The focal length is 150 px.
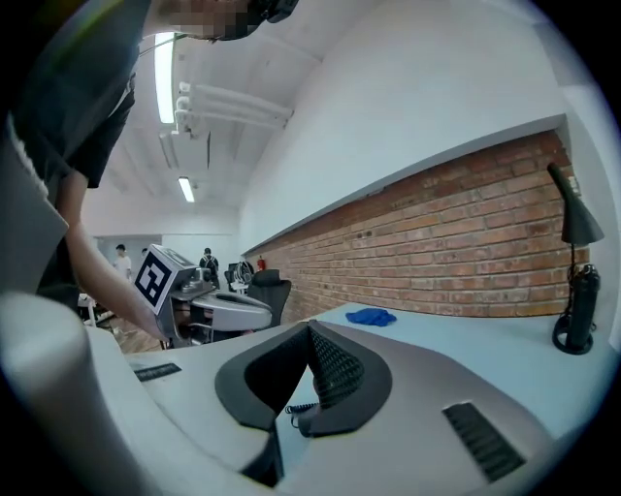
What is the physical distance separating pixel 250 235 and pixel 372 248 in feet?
8.184

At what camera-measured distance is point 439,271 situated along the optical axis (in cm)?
52.8

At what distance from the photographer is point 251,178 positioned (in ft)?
9.235

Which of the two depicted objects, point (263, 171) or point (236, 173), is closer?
point (263, 171)

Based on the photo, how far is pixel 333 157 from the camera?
86.2 centimetres

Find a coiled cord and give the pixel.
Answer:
[299,409]

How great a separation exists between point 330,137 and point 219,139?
1.882 metres

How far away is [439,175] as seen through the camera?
1.641ft

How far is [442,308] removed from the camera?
1.638ft

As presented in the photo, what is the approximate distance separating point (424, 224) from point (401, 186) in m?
0.232

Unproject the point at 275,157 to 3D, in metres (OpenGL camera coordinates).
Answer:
(-0.474, 1.181, -1.722)

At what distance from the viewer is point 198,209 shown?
11.484 feet

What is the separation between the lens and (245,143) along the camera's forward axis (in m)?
1.906

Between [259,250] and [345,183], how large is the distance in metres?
2.402

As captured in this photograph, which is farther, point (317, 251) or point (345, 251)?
point (317, 251)

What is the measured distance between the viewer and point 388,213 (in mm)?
733

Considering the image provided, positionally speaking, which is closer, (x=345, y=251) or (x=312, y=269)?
(x=345, y=251)

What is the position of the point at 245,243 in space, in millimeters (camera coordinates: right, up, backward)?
(-1550, 80, -3260)
